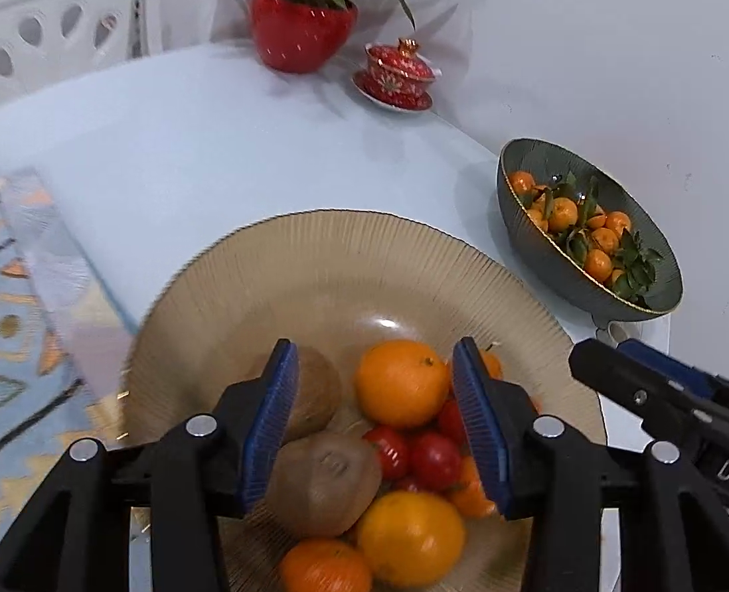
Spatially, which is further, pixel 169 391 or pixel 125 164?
pixel 125 164

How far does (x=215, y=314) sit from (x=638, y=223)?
0.509 m

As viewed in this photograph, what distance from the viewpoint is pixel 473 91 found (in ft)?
1.722

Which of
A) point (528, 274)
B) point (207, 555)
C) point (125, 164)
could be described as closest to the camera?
point (207, 555)

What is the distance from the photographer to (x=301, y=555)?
0.516ft

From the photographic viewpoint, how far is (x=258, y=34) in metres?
0.465

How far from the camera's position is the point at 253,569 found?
0.168 metres

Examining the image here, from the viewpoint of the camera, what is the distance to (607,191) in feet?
1.543

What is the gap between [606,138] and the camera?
17.58 inches

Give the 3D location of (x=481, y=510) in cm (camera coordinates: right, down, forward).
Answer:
(6.5, 12.5, 20.6)

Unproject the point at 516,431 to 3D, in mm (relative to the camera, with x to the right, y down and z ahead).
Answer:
(32, 30, 81)

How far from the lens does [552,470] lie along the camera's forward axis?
0.218 feet

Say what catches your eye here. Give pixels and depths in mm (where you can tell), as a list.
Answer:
- white round table (174, 142): 357 mm
- red lidded cup (400, 72): 460 mm
- ribbed amber glass bowl (346, 255)
- red potted plant (303, 29): 443 mm

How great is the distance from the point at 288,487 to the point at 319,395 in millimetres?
54

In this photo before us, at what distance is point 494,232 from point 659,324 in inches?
10.47

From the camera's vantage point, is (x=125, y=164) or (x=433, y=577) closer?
(x=433, y=577)

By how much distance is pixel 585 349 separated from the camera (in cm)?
14.6

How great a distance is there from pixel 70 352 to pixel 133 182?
0.175m
